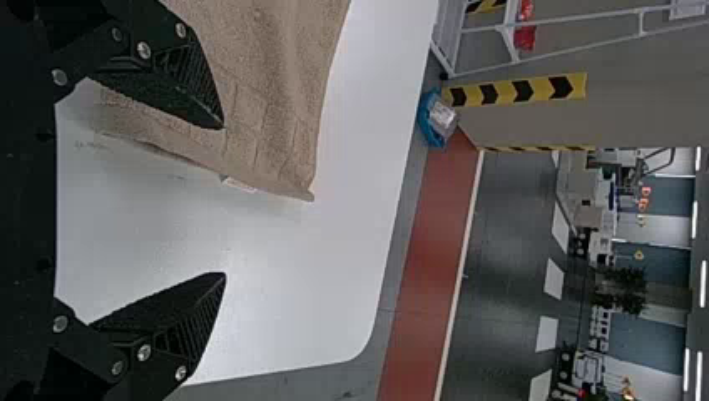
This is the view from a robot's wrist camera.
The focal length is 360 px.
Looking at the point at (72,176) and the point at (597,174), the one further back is the point at (597,174).
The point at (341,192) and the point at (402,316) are 6.3ft apart.
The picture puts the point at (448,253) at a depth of 8.7ft.
